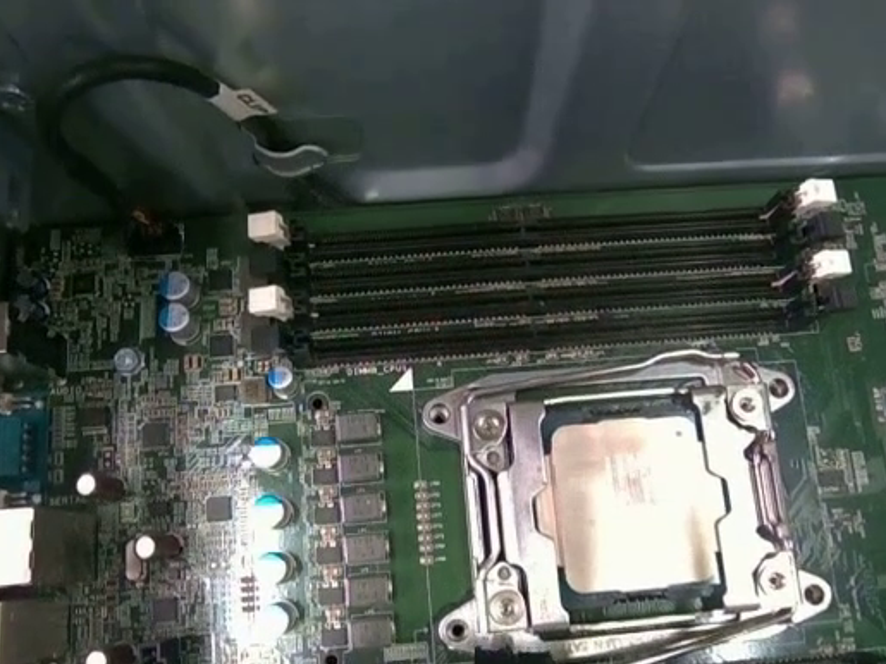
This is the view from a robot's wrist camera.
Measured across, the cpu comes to 46 mm.
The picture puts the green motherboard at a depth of 184 mm.
